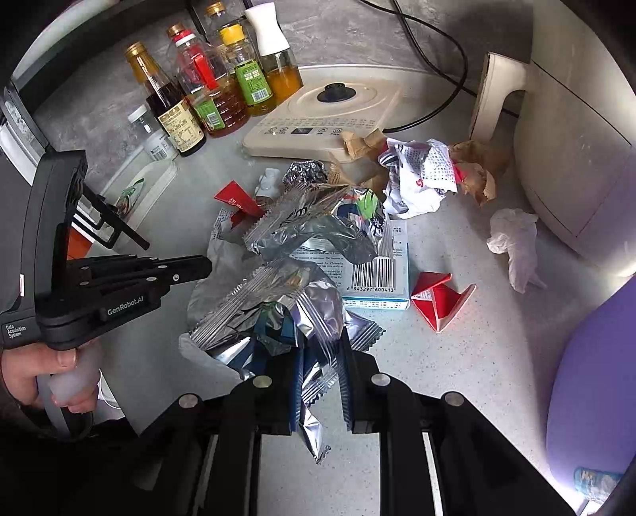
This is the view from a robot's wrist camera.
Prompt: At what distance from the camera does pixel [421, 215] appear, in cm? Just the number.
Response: 19.2

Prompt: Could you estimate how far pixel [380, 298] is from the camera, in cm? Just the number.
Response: 14.7

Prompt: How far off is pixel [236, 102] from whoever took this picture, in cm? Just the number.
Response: 32.1

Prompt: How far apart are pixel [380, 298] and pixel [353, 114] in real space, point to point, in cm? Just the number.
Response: 22.7

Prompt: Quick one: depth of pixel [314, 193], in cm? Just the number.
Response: 15.1

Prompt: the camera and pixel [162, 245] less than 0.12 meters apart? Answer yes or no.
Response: No.

